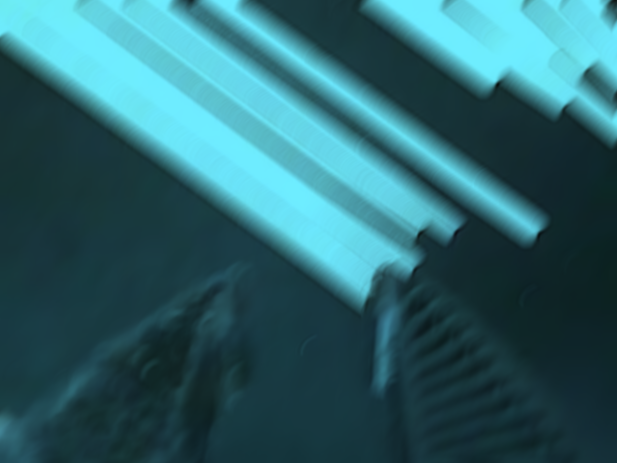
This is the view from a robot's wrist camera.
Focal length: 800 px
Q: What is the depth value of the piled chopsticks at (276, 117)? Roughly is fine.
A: Around 0.19 m
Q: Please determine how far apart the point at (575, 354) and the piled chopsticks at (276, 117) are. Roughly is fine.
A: Around 0.11 m
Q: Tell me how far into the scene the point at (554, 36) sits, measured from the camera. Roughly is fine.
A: Around 0.20 m
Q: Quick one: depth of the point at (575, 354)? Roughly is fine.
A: Around 0.23 m
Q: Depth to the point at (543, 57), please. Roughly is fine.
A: Around 0.20 m
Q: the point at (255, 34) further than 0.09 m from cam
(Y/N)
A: Y
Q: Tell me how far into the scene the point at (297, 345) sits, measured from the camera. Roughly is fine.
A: Around 0.21 m
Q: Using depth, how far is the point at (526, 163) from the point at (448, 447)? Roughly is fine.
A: Around 0.13 m
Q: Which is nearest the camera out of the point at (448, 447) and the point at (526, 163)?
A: The point at (448, 447)
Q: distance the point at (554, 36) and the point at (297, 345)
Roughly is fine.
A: Around 0.10 m
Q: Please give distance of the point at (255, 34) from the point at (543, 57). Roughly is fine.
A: Around 0.07 m
